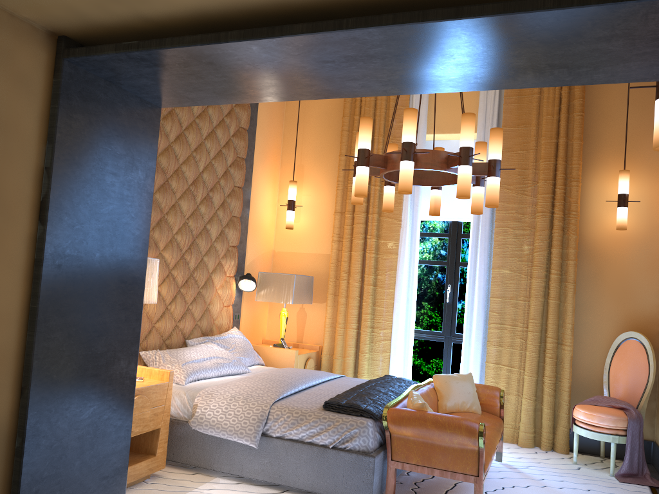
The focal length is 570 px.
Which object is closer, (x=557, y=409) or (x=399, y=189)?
(x=399, y=189)

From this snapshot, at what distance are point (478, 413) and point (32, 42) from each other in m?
3.97

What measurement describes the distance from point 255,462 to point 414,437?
1040 mm

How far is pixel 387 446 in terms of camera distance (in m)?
3.56

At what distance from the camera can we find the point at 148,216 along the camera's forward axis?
8.66 ft

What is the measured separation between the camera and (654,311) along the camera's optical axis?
5.10 meters

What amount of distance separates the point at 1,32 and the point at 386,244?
4.33 meters

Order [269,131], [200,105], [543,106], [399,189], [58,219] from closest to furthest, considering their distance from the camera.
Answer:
[58,219], [200,105], [399,189], [543,106], [269,131]

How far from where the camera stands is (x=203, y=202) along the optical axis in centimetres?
506

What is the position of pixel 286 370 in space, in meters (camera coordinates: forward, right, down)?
(4.73, -0.36, 0.92)

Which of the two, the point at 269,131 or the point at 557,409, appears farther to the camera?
the point at 269,131

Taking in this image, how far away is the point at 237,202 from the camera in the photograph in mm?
5539

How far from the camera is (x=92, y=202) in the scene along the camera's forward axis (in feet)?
7.62

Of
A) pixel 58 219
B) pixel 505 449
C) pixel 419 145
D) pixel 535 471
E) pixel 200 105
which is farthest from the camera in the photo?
pixel 419 145

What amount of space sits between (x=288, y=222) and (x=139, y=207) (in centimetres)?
366

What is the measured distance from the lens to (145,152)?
2.60 metres

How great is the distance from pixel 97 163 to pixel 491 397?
3617 millimetres

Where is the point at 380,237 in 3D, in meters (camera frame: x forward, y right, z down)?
(5.93, 0.52, -0.23)

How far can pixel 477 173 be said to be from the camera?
3.87 metres

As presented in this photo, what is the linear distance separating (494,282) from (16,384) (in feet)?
14.3

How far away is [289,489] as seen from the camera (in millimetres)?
3677

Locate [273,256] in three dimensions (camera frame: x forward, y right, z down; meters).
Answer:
(6.53, -0.64, -0.02)

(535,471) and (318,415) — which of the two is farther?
(535,471)
